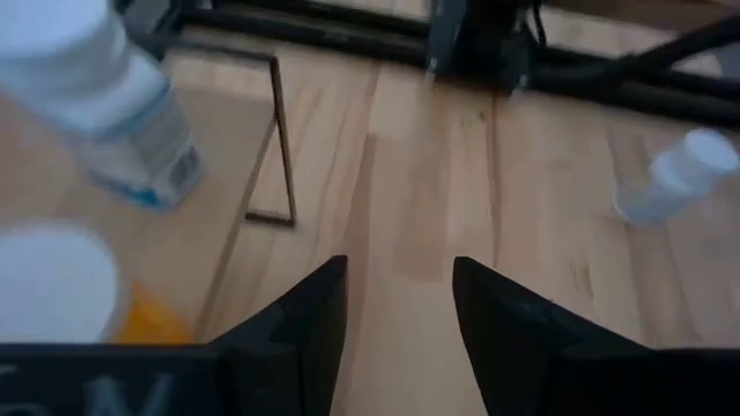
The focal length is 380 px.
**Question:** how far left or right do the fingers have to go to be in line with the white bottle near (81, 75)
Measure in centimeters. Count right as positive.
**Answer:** -10.2

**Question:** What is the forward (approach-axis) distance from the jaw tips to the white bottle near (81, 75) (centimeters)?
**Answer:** 2.7

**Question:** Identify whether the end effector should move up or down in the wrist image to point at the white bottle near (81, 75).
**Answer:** up

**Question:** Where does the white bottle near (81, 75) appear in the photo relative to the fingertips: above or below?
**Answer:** above

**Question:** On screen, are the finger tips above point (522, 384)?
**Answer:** yes

